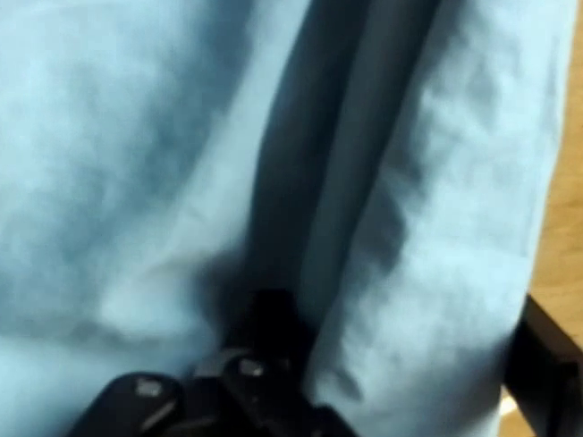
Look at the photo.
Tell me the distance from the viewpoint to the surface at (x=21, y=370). 0.143 metres
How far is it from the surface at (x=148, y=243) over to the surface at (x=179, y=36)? 0.043 metres
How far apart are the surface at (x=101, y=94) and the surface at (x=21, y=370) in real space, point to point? 0.064 metres
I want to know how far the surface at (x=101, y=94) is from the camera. 0.129 metres
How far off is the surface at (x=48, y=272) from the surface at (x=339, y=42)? 0.078 metres
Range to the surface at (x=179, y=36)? 0.129 metres
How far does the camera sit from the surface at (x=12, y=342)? 0.141 metres
